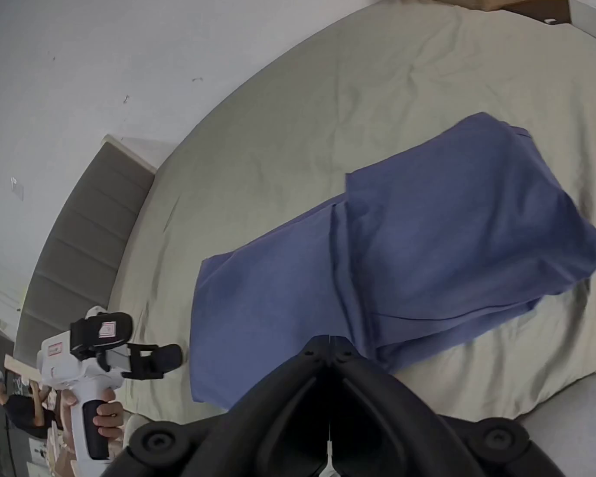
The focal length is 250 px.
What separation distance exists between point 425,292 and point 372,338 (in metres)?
0.05

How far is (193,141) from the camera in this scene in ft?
3.02

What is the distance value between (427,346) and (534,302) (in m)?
0.09

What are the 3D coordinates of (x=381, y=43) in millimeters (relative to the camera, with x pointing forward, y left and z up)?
(406, -169, 429)

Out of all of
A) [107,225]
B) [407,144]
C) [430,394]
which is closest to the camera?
[430,394]

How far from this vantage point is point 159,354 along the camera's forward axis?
29.2 cm

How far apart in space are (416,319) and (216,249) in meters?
0.32

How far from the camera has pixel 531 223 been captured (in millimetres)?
114

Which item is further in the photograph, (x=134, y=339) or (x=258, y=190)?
(x=134, y=339)

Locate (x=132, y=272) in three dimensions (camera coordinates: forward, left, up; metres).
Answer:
(0.667, 0.522, -0.106)

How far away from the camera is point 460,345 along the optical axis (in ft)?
0.45

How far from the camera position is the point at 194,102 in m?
1.01

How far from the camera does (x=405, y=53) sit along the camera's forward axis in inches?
13.24

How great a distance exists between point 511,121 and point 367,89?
9.22 inches

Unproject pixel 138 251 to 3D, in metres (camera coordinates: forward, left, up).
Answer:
(0.722, 0.536, -0.045)

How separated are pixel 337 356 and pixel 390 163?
20.5 cm

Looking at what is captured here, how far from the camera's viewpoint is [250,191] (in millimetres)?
396

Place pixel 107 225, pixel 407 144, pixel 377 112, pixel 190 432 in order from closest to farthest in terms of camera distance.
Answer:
pixel 190 432, pixel 407 144, pixel 377 112, pixel 107 225

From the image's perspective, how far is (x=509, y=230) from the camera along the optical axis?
0.414ft

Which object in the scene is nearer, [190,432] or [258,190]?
[190,432]

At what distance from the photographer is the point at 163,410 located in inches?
12.25

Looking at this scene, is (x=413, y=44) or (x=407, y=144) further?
(x=413, y=44)

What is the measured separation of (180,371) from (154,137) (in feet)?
4.07
